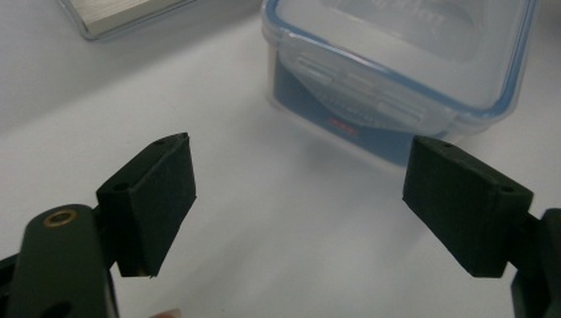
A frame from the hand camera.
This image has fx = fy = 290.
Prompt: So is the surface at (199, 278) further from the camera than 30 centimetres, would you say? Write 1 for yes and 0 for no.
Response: 0

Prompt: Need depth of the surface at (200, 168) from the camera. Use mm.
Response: 169

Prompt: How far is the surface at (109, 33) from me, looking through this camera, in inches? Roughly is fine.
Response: 8

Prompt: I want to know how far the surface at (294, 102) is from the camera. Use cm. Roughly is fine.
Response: 18

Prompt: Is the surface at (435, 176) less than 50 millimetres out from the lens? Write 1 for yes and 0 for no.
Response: 0

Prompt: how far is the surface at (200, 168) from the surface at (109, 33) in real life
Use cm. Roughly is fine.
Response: 13

